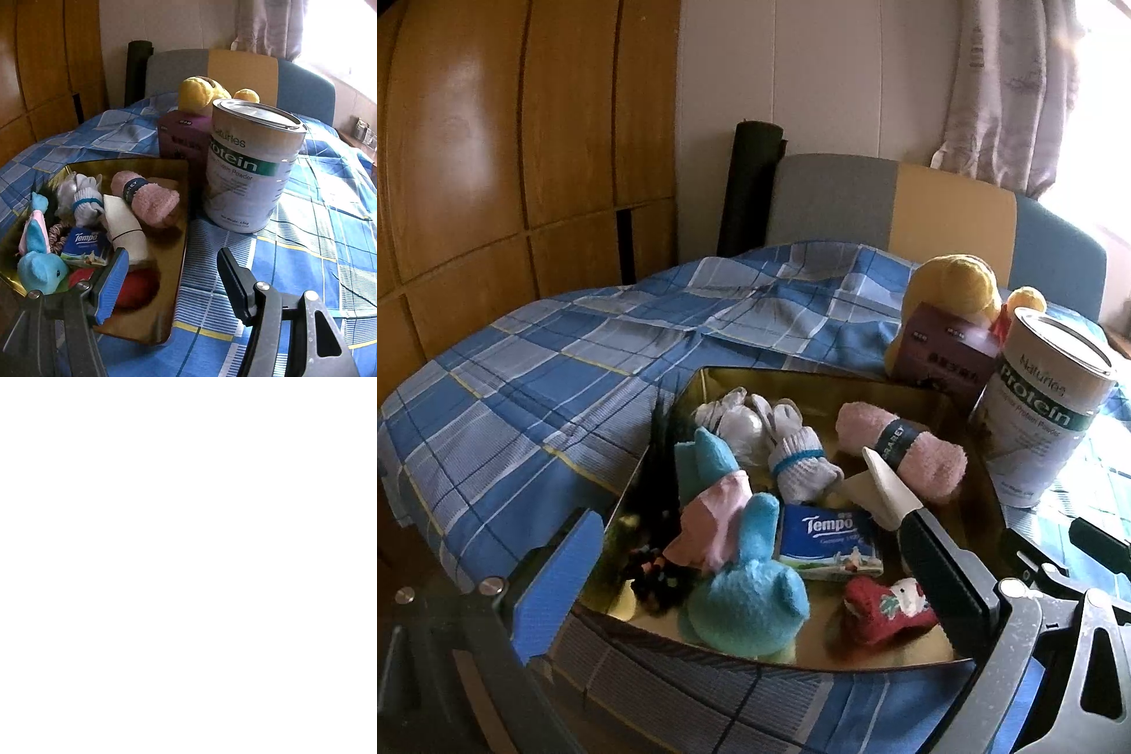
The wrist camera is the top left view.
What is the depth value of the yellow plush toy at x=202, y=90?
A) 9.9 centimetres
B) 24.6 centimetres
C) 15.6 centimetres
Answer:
B
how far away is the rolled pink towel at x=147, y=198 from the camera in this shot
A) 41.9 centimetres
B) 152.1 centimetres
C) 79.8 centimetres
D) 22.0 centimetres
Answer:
D
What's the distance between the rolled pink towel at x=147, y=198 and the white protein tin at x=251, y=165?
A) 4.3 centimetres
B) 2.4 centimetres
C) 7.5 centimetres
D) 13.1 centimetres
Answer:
D
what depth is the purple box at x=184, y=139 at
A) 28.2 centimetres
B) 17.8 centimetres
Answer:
A
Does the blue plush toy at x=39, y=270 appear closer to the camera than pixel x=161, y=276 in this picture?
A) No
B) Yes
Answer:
B
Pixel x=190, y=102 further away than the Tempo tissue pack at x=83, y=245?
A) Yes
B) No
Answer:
A
